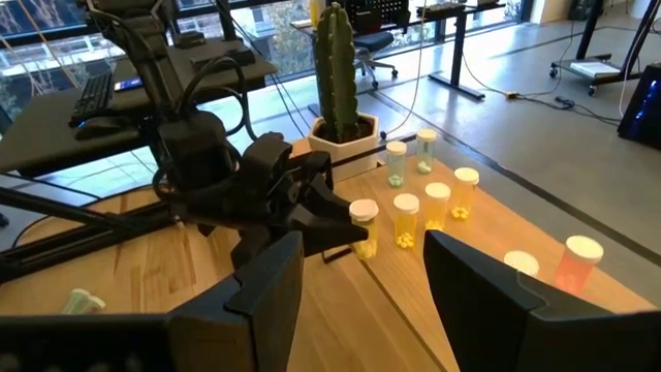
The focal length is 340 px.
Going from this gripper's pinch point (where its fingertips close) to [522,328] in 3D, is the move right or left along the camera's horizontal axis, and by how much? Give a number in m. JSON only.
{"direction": "right", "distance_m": 0.023}

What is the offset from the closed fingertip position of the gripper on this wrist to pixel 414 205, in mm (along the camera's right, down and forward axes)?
(70, 2, 236)

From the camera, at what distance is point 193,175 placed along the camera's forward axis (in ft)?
1.157

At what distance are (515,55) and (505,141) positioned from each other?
6.548 ft

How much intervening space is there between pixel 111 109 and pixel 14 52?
2.757m

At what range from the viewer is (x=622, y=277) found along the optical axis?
140.2 centimetres

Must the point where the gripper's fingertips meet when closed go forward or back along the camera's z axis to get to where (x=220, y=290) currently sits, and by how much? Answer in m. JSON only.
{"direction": "back", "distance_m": 0.043}

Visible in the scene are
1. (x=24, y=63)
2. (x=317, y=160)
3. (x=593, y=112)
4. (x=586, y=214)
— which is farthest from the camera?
(x=24, y=63)

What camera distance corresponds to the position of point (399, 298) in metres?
0.326

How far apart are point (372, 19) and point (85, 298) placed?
2.225 meters

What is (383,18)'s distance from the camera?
2.261m

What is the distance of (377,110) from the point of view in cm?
293.6

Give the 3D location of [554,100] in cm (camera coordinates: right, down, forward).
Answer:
(183.0, -71.2, 278.9)

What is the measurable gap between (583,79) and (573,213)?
2.037 meters

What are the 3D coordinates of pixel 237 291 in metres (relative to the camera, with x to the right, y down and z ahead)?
(-0.020, 0.021, 0.066)

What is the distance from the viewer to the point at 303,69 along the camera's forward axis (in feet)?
11.696

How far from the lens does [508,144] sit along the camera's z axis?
2329mm

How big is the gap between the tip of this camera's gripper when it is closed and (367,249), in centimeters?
26.2

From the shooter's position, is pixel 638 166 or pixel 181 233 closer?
pixel 181 233

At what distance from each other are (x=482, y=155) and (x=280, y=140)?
2171 mm

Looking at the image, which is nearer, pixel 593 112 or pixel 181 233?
pixel 181 233

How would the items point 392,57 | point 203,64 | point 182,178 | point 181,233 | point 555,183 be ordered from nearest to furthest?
point 182,178 < point 181,233 < point 203,64 < point 555,183 < point 392,57

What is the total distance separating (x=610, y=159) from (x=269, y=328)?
266.8 centimetres

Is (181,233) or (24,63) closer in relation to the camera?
(181,233)

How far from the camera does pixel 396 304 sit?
32.3cm

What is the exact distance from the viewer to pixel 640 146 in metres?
2.170

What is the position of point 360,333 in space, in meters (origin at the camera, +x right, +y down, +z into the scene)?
(0.033, 0.202, 0.455)
